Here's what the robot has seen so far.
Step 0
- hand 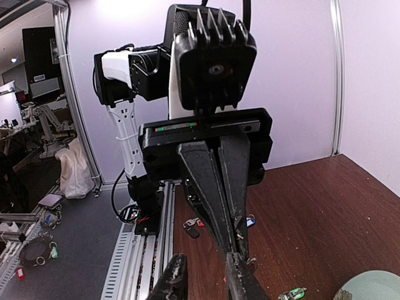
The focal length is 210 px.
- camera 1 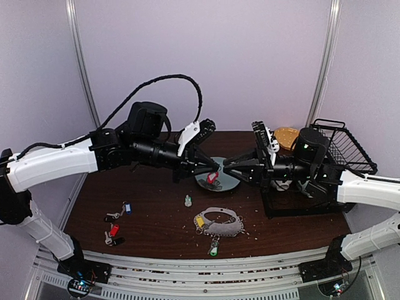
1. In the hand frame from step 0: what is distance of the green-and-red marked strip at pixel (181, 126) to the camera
15.1 cm
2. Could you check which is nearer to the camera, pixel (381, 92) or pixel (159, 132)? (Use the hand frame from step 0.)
pixel (159, 132)
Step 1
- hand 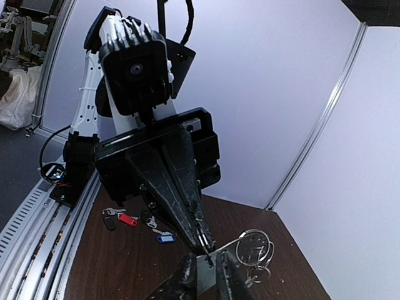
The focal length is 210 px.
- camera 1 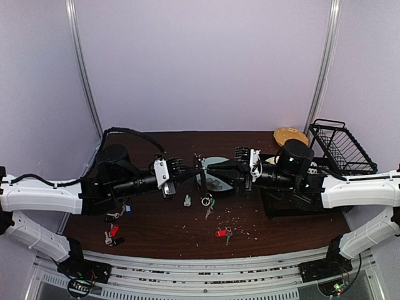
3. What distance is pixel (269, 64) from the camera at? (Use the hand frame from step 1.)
66.3 cm
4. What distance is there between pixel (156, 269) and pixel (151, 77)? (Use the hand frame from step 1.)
40.4 cm
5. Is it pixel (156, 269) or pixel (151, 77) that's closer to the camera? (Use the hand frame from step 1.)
pixel (151, 77)
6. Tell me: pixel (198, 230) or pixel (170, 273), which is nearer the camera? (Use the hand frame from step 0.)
pixel (170, 273)
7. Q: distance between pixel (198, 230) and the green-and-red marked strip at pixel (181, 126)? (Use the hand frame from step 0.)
44.2 cm
